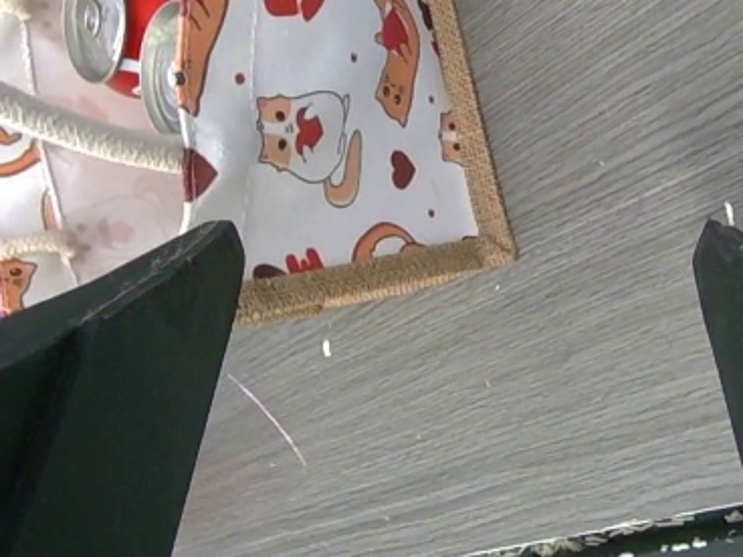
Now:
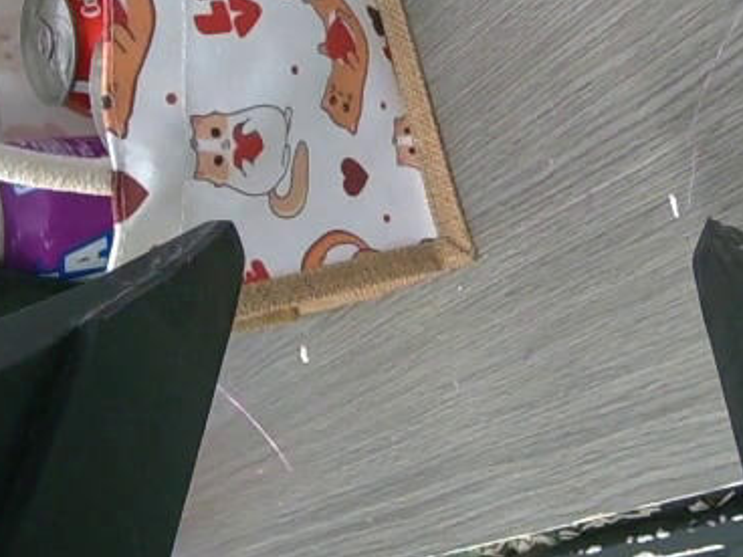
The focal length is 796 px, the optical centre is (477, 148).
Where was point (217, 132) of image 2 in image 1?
[281, 115]
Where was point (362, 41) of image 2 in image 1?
[414, 33]
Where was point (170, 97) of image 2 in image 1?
[239, 77]
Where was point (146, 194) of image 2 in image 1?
[215, 174]
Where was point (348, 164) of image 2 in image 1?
[397, 156]
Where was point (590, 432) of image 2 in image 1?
[628, 438]
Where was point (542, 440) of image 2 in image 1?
[576, 444]
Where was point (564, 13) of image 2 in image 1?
[624, 15]
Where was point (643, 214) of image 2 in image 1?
[695, 221]
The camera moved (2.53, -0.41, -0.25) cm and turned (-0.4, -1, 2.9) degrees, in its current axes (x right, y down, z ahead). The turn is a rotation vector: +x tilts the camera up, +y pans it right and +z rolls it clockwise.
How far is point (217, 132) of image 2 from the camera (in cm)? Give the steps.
Same point in image 1: (281, 115)
Lens distortion: small
Corrected for the turn = (281, 115) rotated by (0.4, 1, -2.9) degrees = (294, 119)
Parallax in x = 294 - 217 = 77 px
Pixels from centre = 294 - 477 = -183 px
Depth = (focal length · move right - pixels from centre · move ahead) / parallax = (796 · 2.53 - (-183) · (-0.25)) / 77 = (2013.88 - 45.75) / 77 = 1968.13 / 77 = 25.6 cm
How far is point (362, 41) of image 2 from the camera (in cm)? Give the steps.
Same point in image 1: (414, 33)
Lens distortion: small
Corrected for the turn = (414, 33) rotated by (0.4, 1, -2.9) degrees = (422, 30)
Parallax in x = 422 - 362 = 60 px
Pixels from centre = 422 - 477 = -55 px
Depth = (focal length · move right - pixels from centre · move ahead) / parallax = (796 · 2.53 - (-55) · (-0.25)) / 60 = (2013.88 - 13.75) / 60 = 2000.13 / 60 = 33.3 cm
